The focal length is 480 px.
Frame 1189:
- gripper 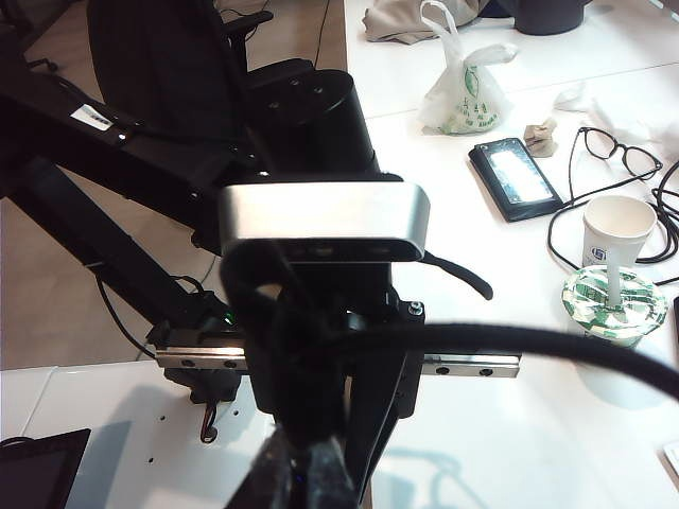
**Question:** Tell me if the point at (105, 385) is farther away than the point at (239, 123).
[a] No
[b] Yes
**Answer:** [a] No

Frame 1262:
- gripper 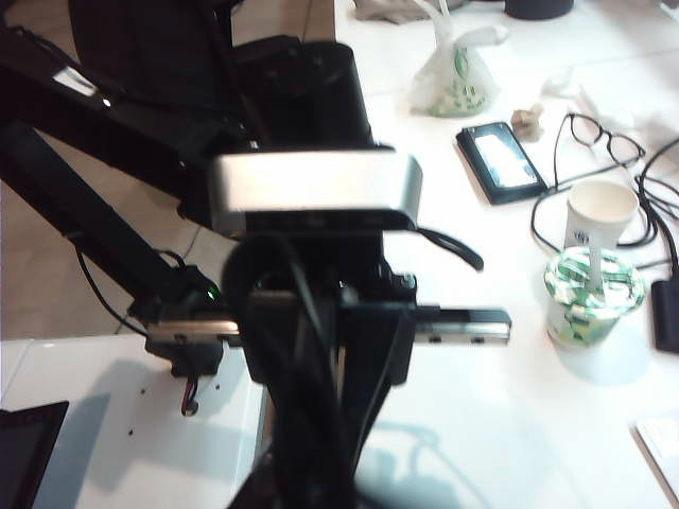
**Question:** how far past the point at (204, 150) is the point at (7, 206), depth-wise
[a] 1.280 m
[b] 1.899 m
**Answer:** [b] 1.899 m

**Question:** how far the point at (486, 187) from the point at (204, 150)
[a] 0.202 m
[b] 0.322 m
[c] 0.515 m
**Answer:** [c] 0.515 m

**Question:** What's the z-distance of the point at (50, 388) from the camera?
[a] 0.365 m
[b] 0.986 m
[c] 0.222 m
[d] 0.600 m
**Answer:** [d] 0.600 m

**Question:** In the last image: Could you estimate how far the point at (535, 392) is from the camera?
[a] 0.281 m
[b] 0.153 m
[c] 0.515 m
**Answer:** [c] 0.515 m

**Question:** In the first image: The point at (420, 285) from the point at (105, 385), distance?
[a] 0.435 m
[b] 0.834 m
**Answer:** [a] 0.435 m

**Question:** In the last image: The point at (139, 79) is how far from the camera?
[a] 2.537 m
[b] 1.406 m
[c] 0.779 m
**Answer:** [b] 1.406 m

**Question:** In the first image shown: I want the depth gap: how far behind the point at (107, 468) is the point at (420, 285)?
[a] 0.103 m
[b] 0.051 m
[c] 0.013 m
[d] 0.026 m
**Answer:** [a] 0.103 m

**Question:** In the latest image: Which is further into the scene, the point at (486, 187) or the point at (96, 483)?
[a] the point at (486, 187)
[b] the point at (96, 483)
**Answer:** [a] the point at (486, 187)

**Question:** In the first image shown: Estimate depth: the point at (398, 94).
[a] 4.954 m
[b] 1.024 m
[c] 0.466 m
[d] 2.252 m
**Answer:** [b] 1.024 m

